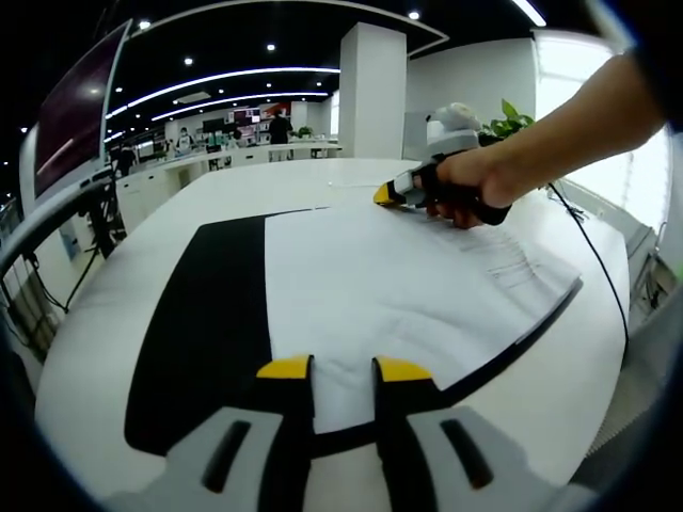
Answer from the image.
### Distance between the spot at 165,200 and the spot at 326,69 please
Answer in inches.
174.7 in.

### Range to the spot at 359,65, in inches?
80.4 in.

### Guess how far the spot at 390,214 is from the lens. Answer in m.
0.312 m.

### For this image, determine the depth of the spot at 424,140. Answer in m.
2.985 m.

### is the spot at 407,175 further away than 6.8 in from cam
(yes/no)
Yes.

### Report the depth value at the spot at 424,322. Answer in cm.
14.2 cm.

